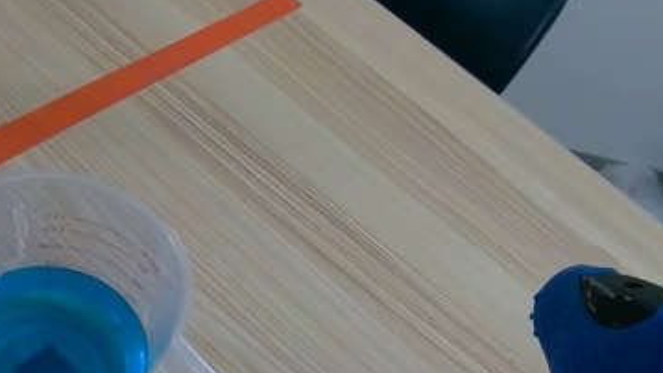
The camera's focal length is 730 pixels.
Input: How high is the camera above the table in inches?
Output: ~12.2 inches
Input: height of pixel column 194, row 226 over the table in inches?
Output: ~0.0 inches
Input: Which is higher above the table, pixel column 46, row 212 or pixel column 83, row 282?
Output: Pixel column 46, row 212
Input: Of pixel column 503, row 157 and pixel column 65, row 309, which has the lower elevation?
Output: Pixel column 503, row 157
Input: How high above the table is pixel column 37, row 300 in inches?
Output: ~1.3 inches
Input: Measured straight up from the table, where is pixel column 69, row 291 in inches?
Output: ~1.5 inches
